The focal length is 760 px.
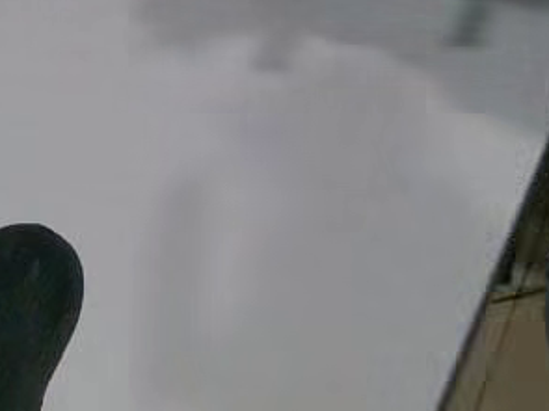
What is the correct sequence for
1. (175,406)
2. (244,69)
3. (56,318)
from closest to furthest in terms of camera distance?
(56,318) → (175,406) → (244,69)

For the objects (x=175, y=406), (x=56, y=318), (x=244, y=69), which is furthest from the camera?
(x=244, y=69)

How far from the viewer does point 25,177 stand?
29.0 centimetres

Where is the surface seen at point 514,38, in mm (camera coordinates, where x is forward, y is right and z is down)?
(319, 100, -70)

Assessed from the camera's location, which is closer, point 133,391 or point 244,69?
point 133,391

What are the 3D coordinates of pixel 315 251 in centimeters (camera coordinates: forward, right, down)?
(26.2, 1.4, 1.6)

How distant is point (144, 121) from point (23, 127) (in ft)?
0.166

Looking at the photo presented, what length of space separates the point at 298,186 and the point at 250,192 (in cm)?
1.8

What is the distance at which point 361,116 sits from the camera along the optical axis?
0.985ft

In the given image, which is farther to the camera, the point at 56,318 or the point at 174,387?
the point at 174,387

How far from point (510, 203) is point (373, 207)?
49mm

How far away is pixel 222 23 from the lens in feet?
1.111

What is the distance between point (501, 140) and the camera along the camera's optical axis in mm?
289

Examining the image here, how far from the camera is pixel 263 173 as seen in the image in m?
0.284

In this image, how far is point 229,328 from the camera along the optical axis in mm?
244

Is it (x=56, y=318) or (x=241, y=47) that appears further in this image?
(x=241, y=47)

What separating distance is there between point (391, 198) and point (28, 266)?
0.666 feet

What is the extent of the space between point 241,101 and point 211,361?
117 millimetres

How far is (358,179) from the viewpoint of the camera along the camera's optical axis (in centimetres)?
28.1

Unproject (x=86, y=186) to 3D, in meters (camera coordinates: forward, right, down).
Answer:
(0.285, -0.071, -0.007)

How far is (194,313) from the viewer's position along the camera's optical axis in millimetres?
247

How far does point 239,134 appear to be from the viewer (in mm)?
298

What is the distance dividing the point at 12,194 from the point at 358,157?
0.132 m
